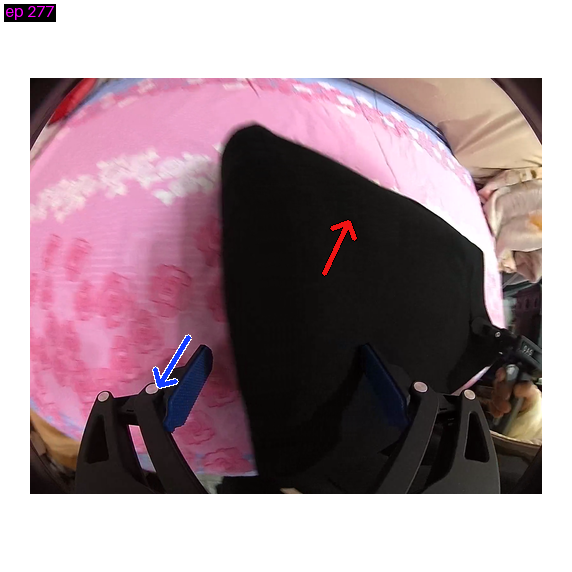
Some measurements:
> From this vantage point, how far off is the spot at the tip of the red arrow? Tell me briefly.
13.0 centimeters from the camera.
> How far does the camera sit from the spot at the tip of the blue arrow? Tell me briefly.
Roughly 7.0 centimeters.
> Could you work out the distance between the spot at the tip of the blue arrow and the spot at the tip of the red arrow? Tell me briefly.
15.1 centimeters
